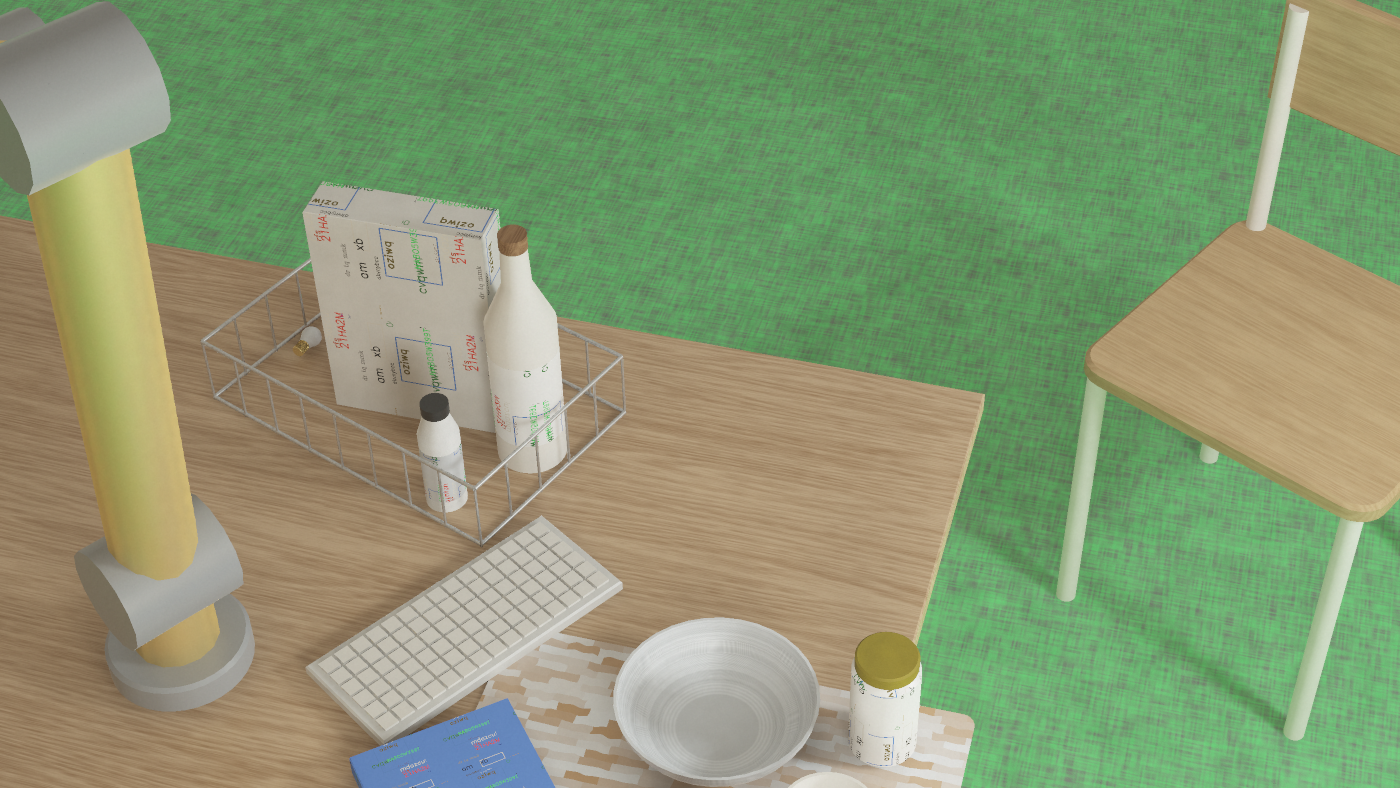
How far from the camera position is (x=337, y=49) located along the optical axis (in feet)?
13.839

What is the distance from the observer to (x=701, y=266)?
371.6 cm

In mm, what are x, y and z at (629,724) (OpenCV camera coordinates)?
(-67, 313, 2050)

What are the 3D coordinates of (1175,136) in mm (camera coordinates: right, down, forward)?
(873, -473, 3967)

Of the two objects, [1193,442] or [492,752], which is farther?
[1193,442]

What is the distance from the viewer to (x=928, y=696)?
3.021m

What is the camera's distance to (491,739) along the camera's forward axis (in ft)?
6.706

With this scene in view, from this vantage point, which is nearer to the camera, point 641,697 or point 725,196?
point 641,697

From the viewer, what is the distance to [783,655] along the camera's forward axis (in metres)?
2.098

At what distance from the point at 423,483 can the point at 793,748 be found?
0.545 meters

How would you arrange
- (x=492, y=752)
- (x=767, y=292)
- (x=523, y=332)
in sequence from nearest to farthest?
1. (x=492, y=752)
2. (x=523, y=332)
3. (x=767, y=292)

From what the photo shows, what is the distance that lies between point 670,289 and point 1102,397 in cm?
101.0

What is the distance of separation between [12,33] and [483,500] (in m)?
0.687

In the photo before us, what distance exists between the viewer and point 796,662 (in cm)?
208.6

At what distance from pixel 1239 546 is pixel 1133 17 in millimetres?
1419

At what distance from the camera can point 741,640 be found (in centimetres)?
211.7

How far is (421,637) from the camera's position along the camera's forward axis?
2148mm

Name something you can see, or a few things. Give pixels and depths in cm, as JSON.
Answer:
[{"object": "box", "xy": [405, 298], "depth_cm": 228.0}, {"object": "bottle", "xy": [524, 361], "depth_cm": 222.7}]
